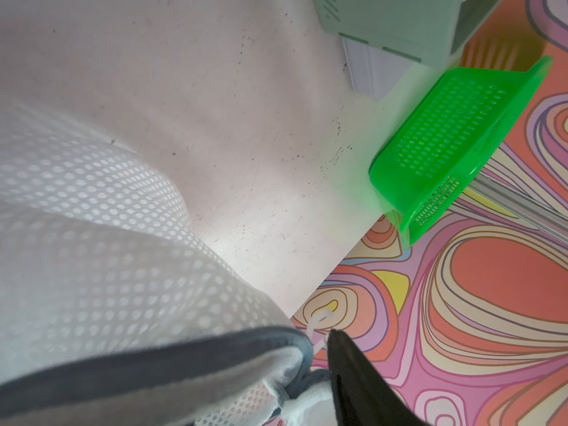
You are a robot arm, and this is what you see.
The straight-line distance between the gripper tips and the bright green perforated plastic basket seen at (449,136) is 14.0 in.
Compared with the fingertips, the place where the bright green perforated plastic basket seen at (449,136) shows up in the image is higher.
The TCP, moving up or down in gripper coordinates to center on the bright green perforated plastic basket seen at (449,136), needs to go 1.0 in up.
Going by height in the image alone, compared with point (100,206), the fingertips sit lower.
